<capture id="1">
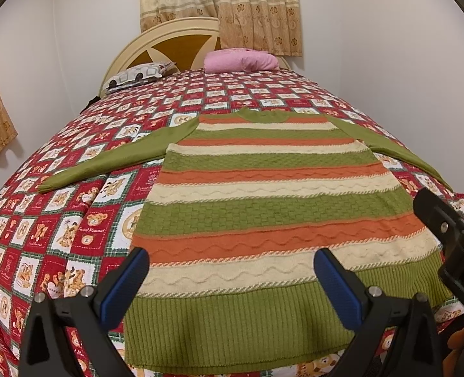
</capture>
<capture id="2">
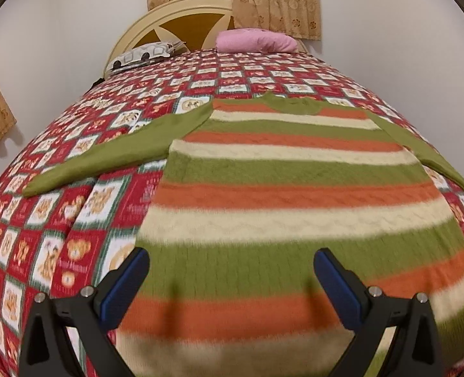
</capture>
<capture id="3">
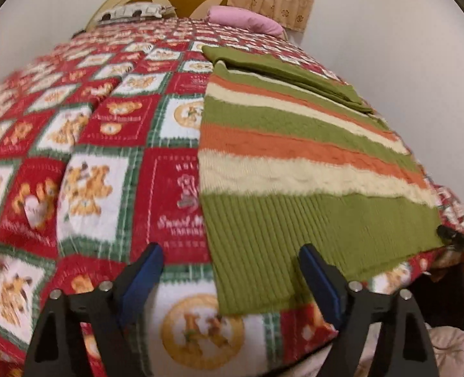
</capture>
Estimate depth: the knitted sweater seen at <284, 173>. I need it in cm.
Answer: 16.1 cm
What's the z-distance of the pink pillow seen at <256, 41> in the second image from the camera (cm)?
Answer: 98.3 cm
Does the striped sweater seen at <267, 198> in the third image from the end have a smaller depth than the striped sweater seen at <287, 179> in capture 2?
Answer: No
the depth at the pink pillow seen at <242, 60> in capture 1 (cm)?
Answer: 116.4 cm
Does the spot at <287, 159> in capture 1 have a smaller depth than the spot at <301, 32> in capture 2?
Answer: Yes
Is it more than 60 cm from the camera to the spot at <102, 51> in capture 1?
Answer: Yes
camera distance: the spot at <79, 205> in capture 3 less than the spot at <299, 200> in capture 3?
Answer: Yes
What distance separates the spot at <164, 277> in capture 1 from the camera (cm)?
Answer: 18.4 cm
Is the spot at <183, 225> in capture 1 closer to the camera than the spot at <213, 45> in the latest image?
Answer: Yes
